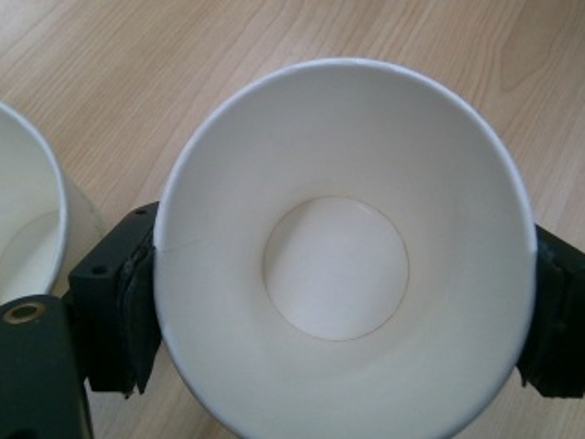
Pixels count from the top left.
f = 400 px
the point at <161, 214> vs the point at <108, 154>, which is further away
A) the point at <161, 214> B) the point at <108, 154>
B
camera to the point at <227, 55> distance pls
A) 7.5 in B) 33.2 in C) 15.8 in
A
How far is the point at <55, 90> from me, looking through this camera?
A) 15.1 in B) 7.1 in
B
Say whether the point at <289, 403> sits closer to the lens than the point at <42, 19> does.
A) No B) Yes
B
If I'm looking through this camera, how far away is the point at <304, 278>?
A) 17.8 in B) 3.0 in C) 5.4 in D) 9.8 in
C
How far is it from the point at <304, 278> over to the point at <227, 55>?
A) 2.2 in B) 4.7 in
B
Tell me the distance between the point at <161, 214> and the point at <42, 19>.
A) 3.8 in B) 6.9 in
B
